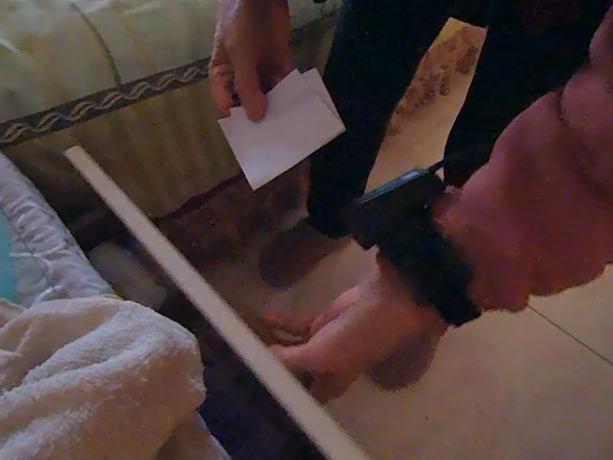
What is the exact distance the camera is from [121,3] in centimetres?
38.1

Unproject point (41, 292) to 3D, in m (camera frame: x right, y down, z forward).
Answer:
(-0.162, 0.038, 0.197)

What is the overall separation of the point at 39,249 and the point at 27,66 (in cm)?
22.3

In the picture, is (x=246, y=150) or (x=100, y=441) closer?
(x=100, y=441)

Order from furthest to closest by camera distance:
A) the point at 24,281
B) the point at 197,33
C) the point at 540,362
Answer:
the point at 540,362 > the point at 197,33 > the point at 24,281

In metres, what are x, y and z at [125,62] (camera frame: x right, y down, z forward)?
(-0.201, -0.183, 0.364)

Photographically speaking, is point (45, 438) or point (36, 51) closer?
point (45, 438)

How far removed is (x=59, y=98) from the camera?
32.6 cm

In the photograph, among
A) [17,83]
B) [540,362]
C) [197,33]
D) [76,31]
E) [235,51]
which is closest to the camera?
[235,51]

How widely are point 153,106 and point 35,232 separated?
0.734ft

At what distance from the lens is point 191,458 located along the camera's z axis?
162 mm

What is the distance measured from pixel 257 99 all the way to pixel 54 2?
0.30 m

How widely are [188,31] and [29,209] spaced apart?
0.950 ft

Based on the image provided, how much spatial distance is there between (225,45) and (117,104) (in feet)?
0.57

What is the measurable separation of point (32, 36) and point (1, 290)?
0.29m

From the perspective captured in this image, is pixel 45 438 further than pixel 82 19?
No

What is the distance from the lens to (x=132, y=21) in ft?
1.24

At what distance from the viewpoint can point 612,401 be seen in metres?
0.73

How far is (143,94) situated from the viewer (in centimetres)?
37.9

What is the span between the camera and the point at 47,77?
1.058 ft

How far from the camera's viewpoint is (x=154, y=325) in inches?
6.46

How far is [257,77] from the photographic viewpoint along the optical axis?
275 millimetres

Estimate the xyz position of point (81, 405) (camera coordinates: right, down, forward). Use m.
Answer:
(-0.082, 0.064, 0.119)
